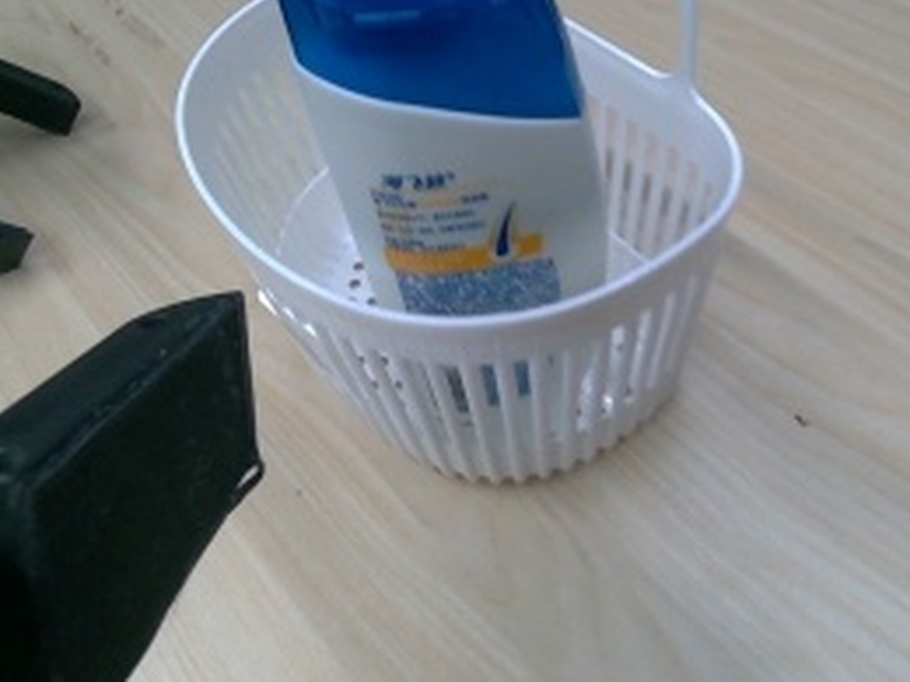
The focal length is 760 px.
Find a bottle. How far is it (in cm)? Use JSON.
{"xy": [449, 124], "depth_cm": 14.4}
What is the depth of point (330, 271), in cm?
27.8
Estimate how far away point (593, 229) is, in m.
0.181
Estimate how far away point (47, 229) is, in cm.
31.4
